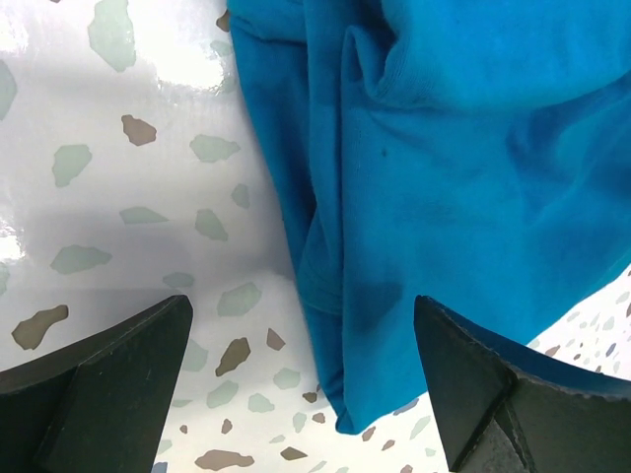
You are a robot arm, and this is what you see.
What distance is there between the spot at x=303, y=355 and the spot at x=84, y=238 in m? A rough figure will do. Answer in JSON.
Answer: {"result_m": 0.11}
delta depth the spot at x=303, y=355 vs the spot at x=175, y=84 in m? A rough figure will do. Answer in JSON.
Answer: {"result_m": 0.06}
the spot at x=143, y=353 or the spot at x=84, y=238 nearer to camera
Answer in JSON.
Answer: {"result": "spot at x=143, y=353"}
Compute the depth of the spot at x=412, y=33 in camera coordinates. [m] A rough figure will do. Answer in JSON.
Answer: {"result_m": 0.08}
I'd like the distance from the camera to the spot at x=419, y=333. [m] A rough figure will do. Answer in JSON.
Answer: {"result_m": 0.14}
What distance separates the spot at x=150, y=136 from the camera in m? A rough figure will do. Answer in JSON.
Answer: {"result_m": 0.13}
